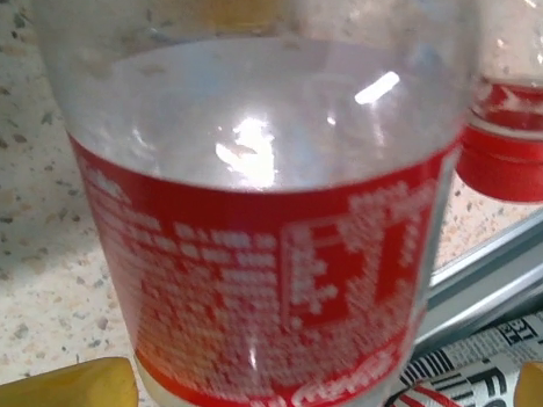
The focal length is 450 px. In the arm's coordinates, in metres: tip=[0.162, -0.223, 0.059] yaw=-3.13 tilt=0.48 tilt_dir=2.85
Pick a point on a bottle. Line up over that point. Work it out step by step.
Bottle: pixel (273, 277)
Where the gripper would land: (248, 248)
Gap right in the picture ≈ -0.012 m, ignoring height (the point only appears right of the landing spot because of the viewpoint)
Gap up in the picture ≈ 0.042 m, ignoring height (the point only appears below the landing spot because of the viewpoint)
Picture right, in the arm's axes = (cos(yaw), sin(yaw)) = (cos(-3.13), sin(-3.13)) = (-1.000, -0.012)
Picture up, in the arm's axes = (-sin(yaw), cos(yaw)) = (0.012, -1.000)
Move = gap right · picture right + gap up · picture up = -0.012 · (-1.000, -0.012) + 0.042 · (0.012, -1.000) = (0.013, -0.042) m
New position = tip + move = (0.162, -0.223) + (0.013, -0.042) = (0.175, -0.265) m
Length of the move = √(0.013² + (-0.042)²) = 0.044 m
Lined up already (within 0.02 m)? 0.044 ≥ 0.02, so no
